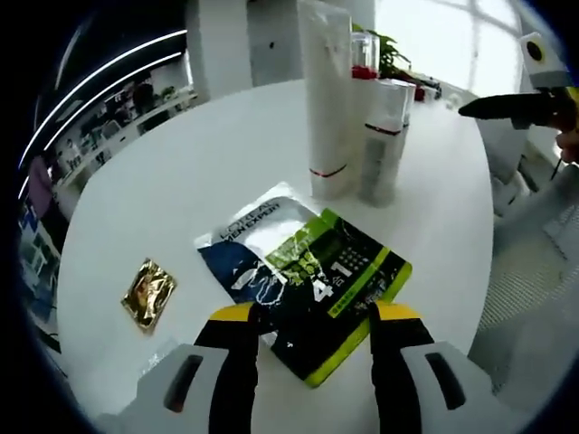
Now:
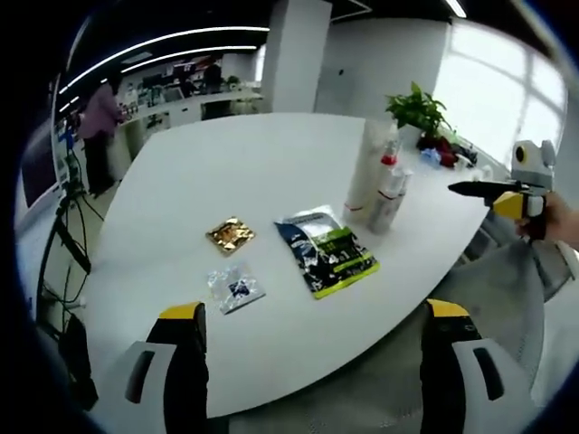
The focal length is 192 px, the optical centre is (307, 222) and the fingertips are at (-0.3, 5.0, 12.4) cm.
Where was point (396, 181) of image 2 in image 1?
[394, 99]
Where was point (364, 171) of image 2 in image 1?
[326, 94]
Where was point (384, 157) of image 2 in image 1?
[356, 68]
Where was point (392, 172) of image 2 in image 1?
[381, 83]
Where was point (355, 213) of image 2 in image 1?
[333, 181]
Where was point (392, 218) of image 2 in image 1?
[395, 172]
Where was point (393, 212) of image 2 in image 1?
[397, 161]
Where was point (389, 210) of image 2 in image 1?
[393, 156]
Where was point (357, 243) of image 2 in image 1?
[356, 236]
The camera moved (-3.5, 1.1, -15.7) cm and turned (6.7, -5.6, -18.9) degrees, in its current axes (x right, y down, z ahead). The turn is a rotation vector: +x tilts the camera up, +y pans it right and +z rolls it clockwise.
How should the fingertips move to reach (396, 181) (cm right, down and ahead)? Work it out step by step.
Match in image 1: (394, 99)
Lens distortion: too large to triangulate
Depth ≈ 26.8 cm
Right of the camera ≈ 13.7 cm
Down from the camera ≈ -6.4 cm
Offset = (right, down, depth) − fingertips = (13.7, -6.4, 26.8) − (-0.3, 5.0, 12.4) = (14.0, -11.4, 14.4) cm
Between the fingers? no
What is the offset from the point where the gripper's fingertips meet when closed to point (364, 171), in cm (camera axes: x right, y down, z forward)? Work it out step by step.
Match in image 1: (326, 94)
Lens distortion: too large to triangulate
Depth ≈ 27.9 cm
Right of the camera ≈ 8.7 cm
Down from the camera ≈ -7.9 cm
Offset = (right, down, depth) − fingertips = (8.7, -7.9, 27.9) − (-0.3, 5.0, 12.4) = (9.0, -12.9, 15.5) cm
Between the fingers? no
